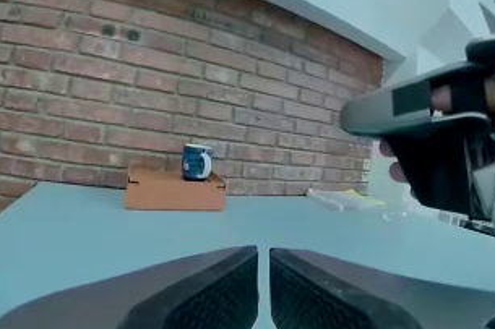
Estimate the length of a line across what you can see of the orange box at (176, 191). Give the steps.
Physical size ≈ 23.2 cm
Edge pixels: (127, 187), (224, 195)
Apparent size = sqrt((224 - 127)^2 + (195 - 187)^2) = 97 px
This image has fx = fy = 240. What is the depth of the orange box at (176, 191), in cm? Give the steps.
Depth = focal length * physical size / apparent size = 240 * 23.2 / 97 = 57.4 cm
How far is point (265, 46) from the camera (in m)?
0.81
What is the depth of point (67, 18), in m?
0.53
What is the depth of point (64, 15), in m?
0.53
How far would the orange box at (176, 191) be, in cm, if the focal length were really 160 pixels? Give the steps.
Depth = focal length * physical size / apparent size = 160 * 23.2 / 97 = 38.3 cm
